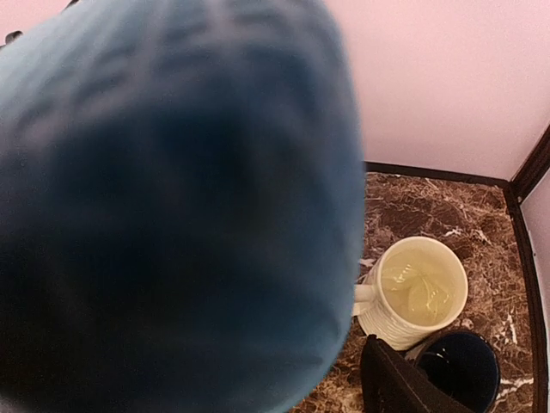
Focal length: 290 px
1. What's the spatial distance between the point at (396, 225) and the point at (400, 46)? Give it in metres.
about 0.224 m
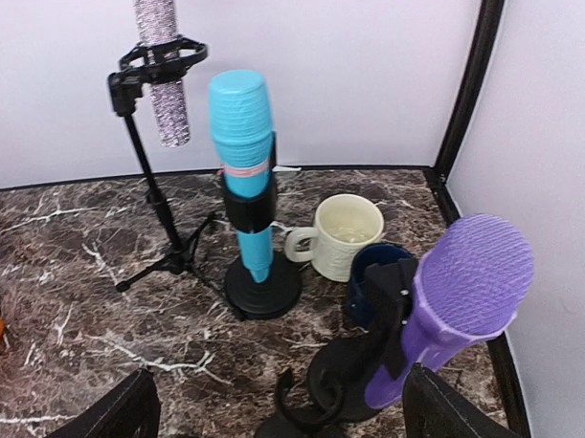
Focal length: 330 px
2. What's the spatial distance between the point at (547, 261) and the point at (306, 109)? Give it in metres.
about 0.462 m
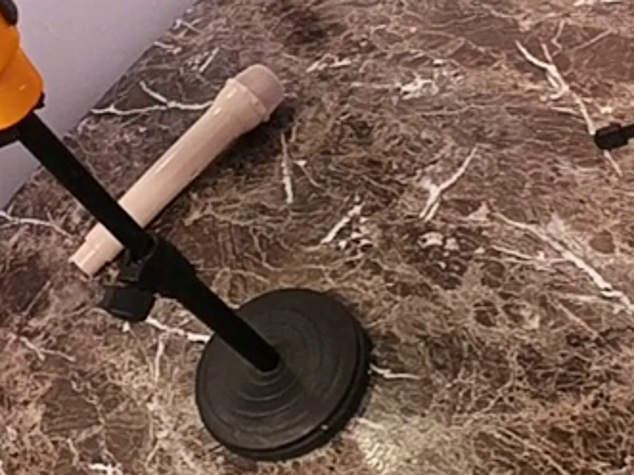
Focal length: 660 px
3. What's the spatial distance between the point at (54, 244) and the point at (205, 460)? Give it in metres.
about 0.311 m
